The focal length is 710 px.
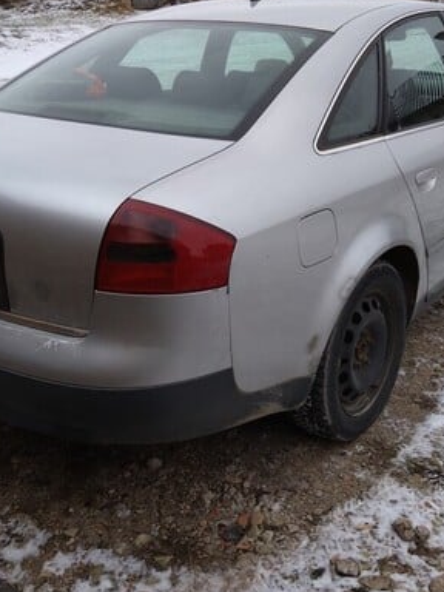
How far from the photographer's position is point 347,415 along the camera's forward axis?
258 centimetres

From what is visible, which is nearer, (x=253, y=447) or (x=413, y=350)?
(x=253, y=447)

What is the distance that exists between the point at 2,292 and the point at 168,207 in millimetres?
550

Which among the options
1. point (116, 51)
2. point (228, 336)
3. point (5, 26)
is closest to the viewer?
point (228, 336)

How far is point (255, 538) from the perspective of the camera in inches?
88.6

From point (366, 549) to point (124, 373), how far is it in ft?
3.14

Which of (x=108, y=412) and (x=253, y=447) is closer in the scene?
(x=108, y=412)

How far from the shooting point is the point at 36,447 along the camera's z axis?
2.66 metres

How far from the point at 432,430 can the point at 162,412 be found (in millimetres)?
1295

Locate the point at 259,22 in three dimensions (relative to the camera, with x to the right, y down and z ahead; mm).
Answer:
(145, -1054, 2667)

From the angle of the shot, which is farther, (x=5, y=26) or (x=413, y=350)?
(x=5, y=26)

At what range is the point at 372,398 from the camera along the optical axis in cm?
272

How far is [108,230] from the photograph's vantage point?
1751 mm

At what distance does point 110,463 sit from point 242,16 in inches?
70.2

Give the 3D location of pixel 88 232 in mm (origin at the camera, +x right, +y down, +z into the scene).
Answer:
(-332, -160, 1766)

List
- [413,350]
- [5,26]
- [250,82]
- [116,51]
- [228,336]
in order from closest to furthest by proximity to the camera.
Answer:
1. [228,336]
2. [250,82]
3. [116,51]
4. [413,350]
5. [5,26]

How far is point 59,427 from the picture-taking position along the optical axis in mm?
1990

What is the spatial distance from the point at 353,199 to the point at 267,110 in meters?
0.39

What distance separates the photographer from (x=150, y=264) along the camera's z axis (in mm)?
1763

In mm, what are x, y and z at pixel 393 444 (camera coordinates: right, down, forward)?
(641, 552, 2681)

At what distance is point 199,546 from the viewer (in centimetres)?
223

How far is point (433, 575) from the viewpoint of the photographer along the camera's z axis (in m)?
2.10

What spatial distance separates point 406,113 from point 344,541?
1.55 m
